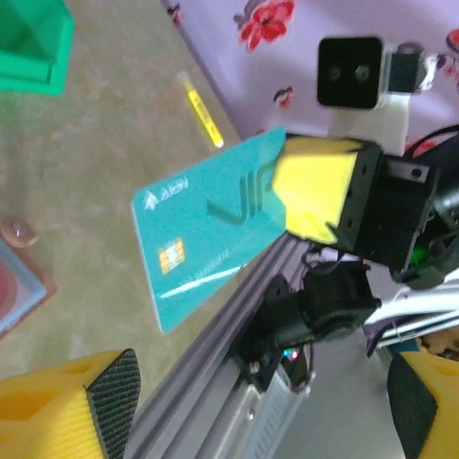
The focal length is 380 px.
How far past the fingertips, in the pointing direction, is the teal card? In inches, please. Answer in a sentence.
Depth-wise, along the approach, the teal card lies in front of the fingers by 2.1 inches.

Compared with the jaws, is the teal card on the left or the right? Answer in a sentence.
In the photo, the teal card is found to the left of the gripper.

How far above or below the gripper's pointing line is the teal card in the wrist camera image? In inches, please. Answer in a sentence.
In the end effector frame, the vertical misalignment between the approach axis and the teal card is 0.3 inches up.

